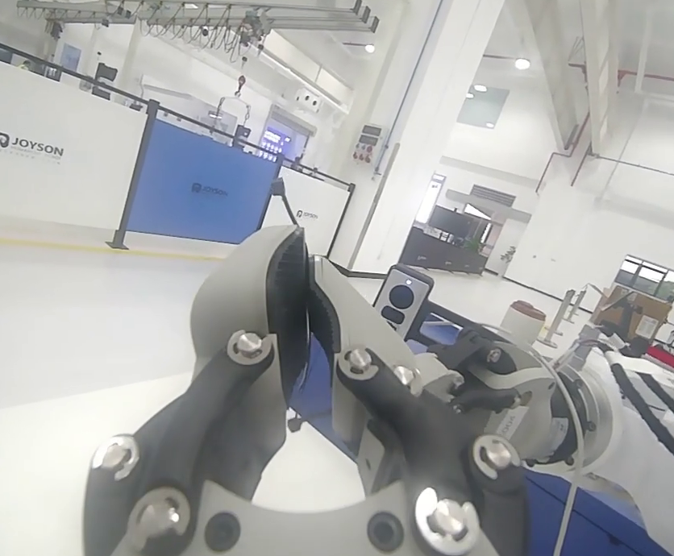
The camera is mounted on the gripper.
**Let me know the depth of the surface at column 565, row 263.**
6.963 m.

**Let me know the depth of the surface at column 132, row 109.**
2.692 m.

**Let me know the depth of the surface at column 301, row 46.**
5.488 m.

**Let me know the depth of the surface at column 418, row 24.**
4.441 m.

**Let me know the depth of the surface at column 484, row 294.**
6.127 m.

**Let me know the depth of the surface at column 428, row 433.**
0.078 m.

